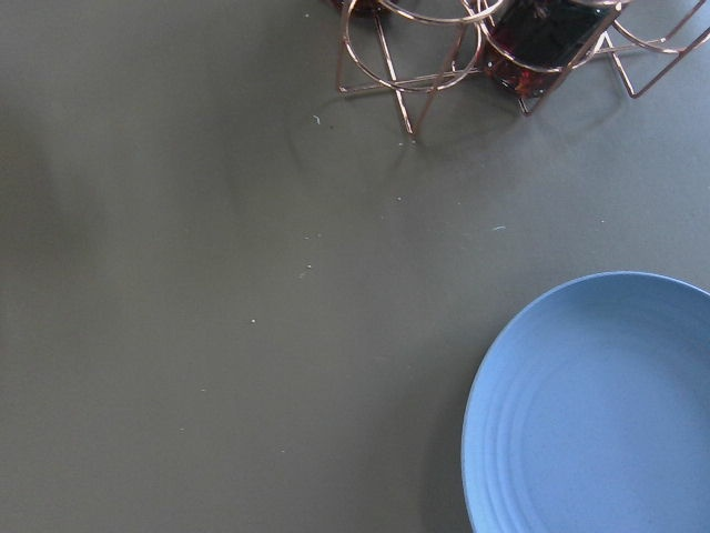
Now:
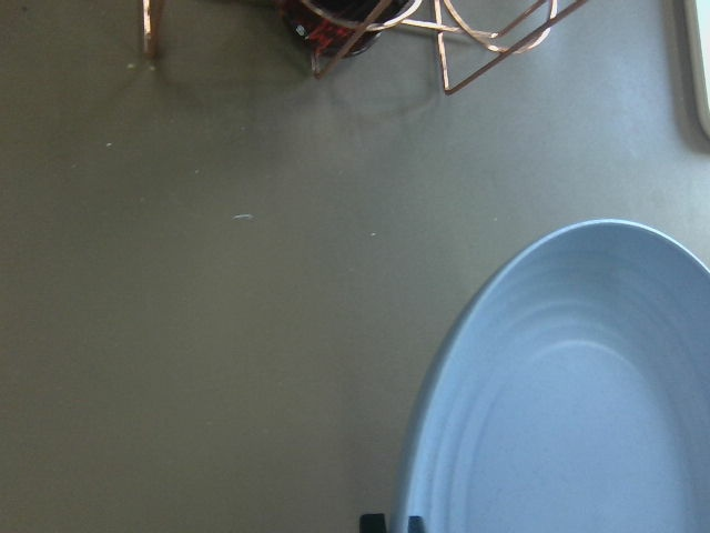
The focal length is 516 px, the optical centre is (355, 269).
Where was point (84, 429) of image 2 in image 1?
[429, 395]
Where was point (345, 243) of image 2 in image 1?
[581, 233]
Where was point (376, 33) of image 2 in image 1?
[569, 68]
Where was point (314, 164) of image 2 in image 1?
[541, 179]
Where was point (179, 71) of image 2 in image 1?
[431, 138]
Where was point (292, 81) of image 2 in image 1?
[508, 123]
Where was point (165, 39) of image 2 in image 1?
[417, 120]
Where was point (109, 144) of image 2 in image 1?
[399, 198]
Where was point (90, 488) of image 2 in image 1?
[442, 438]
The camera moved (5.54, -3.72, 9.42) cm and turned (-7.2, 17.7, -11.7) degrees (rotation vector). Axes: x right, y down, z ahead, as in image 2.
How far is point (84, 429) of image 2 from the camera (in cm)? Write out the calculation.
Same point in image 1: (429, 395)
Lens distortion: small
With the camera's turn undone = (429, 395) rotated by (7.2, -17.7, 11.7) degrees = (249, 325)
Parallax in x = 249 - 84 = 165 px
Pixels from centre = 249 - 355 = -106 px
Depth = (focal length * move right - pixels from centre * move ahead) / parallax = (516 * 5.54 - (-106) * 9.42) / 165 = (2858.64 - (-998.52)) / 165 = 3857.16 / 165 = 23.4 cm
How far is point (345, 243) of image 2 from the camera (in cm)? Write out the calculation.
Same point in image 1: (581, 233)
Lens distortion: small
With the camera's turn undone = (581, 233) rotated by (7.2, -17.7, 11.7) degrees = (420, 201)
Parallax in x = 420 - 345 = 75 px
Pixels from centre = 420 - 355 = 65 px
Depth = (focal length * move right - pixels from centre * move ahead) / parallax = (516 * 5.54 - 65 * 9.42) / 75 = (2858.64 - 612.3) / 75 = 2246.34 / 75 = 30.0 cm
